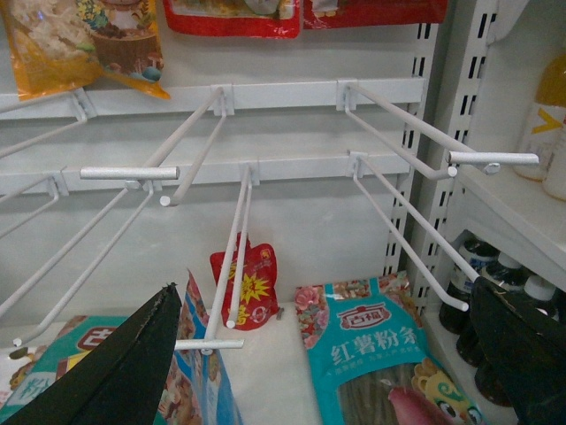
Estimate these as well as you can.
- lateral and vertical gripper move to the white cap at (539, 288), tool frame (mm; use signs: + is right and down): (294, 217)
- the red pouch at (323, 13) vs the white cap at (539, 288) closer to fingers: red pouch
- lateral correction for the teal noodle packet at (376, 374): right
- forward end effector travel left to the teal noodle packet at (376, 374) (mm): 217
